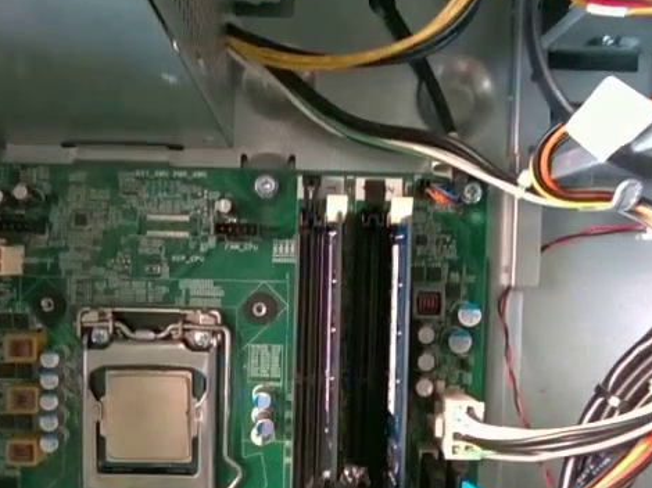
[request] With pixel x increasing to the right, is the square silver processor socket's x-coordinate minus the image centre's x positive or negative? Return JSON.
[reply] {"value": "negative"}
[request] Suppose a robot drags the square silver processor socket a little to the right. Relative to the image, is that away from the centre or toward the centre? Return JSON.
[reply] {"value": "toward the centre"}
